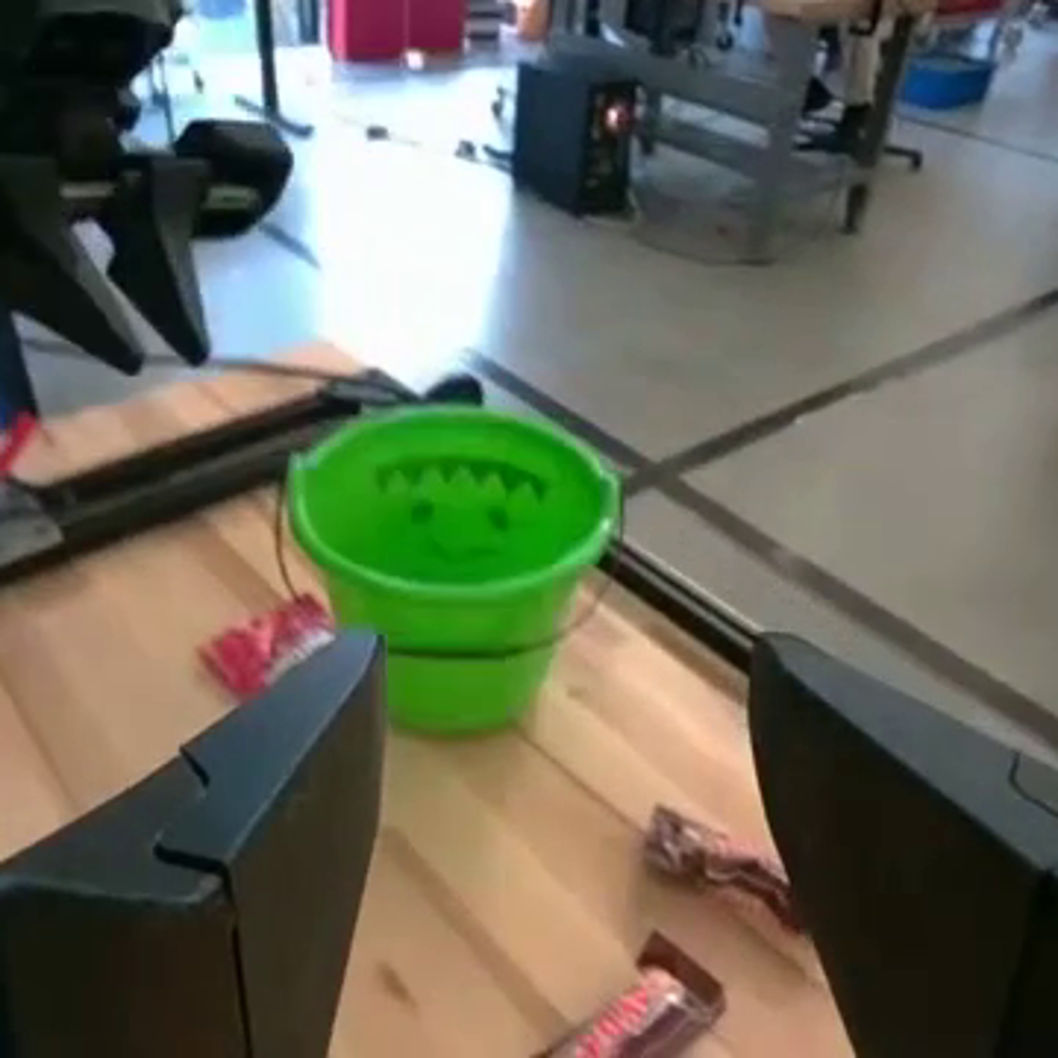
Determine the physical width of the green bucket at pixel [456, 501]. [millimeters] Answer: Roughly 156mm.
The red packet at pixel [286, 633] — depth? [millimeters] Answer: Its depth is about 579mm.
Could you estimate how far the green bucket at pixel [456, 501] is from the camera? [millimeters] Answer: Estimated at 575mm.
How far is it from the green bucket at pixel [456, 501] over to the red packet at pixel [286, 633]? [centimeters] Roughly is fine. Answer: About 13cm.
